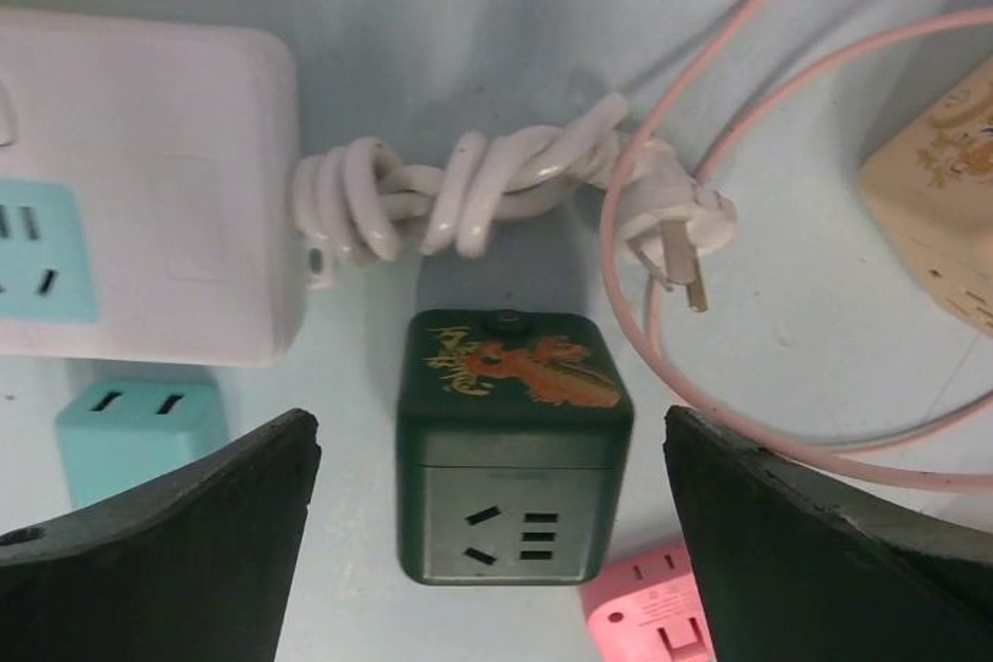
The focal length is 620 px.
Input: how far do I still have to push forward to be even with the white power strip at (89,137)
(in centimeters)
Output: 3.5 cm
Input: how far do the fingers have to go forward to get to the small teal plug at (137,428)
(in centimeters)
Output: 1.0 cm
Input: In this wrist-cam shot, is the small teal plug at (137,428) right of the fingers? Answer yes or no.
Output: No
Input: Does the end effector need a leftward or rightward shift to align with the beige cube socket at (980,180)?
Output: Right
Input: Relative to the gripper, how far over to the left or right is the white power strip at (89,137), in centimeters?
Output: 8.4 cm to the left
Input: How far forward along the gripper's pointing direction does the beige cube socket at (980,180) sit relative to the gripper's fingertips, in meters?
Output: 0.033 m
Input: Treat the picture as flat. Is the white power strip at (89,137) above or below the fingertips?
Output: Above
